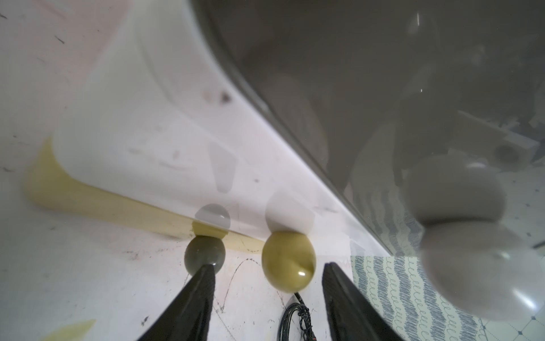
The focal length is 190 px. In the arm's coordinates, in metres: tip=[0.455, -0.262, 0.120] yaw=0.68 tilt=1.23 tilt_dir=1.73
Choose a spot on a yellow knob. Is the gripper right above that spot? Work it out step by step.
Yellow knob: at (288, 256)
Where the gripper would land: (269, 274)
Error right in the picture ~ 0.001 m
Error up in the picture ~ 0.007 m
Picture right, in the arm's axes = (cos(yaw), sin(yaw)) = (cos(0.68), sin(0.68)) = (0.778, 0.629)
Picture up, in the arm's axes = (-sin(yaw), cos(yaw)) = (-0.629, 0.778)
Move = error right * picture right + error up * picture up = 0.001 * (0.778, 0.629) + 0.007 * (-0.629, 0.778) = (-0.004, 0.006) m
Goal = tip + move = (0.455, -0.262) + (-0.004, 0.006) = (0.451, -0.256) m
Distance to move = sqrt((-0.004)**2 + 0.006**2) = 0.007 m
Lined up (within 0.02 m)? 0.007 < 0.02, so yes
